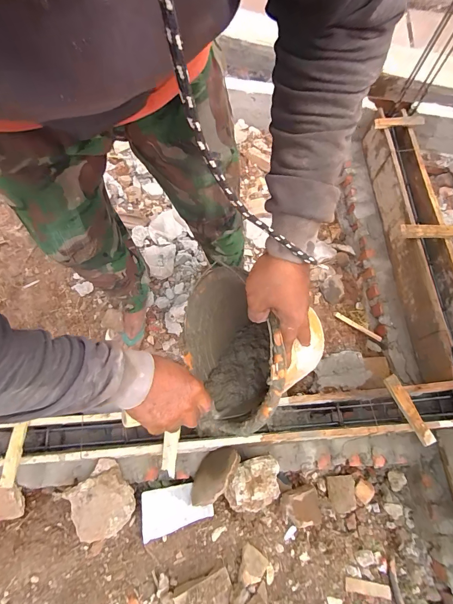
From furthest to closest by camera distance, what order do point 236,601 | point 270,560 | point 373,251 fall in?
point 373,251 > point 270,560 > point 236,601

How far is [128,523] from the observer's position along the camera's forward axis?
927mm

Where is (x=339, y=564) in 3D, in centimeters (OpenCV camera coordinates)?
(32.6, 75.9, 91.9)

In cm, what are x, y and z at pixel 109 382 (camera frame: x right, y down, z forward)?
(-13.6, 9.3, 36.8)

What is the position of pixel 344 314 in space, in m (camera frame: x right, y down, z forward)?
(0.453, 0.049, 1.218)

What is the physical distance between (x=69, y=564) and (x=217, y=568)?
394 mm

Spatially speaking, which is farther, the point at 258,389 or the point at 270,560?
the point at 270,560

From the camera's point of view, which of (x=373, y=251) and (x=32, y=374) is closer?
(x=32, y=374)

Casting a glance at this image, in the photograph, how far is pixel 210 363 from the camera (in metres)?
0.615

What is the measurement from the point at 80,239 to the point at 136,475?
0.721 metres

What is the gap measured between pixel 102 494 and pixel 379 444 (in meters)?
0.841

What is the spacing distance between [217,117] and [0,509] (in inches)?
46.25

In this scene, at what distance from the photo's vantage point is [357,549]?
3.063 ft

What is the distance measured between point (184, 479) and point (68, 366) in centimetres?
82.3

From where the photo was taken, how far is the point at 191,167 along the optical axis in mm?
592

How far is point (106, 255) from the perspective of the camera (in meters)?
0.751

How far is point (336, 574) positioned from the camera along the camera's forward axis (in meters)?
0.908

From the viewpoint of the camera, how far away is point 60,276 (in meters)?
1.086

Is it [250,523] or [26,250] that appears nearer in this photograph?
[250,523]

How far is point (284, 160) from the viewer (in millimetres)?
344

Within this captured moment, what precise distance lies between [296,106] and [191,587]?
3.429 feet

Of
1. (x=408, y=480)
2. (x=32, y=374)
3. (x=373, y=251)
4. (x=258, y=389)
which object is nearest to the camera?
(x=32, y=374)

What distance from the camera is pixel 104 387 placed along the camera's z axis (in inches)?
14.48
